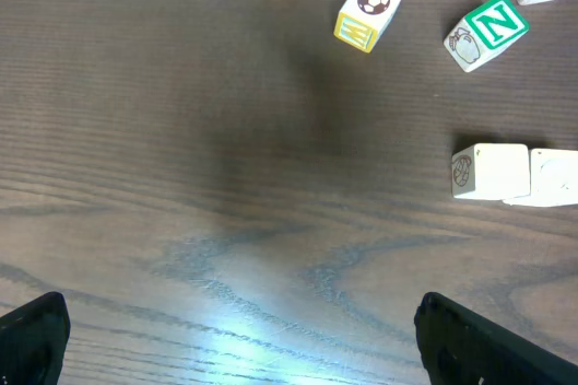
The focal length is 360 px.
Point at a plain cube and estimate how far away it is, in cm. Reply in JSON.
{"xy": [490, 165], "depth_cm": 20.7}
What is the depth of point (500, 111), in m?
0.24
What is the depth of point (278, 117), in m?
0.26
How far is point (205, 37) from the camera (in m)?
0.27
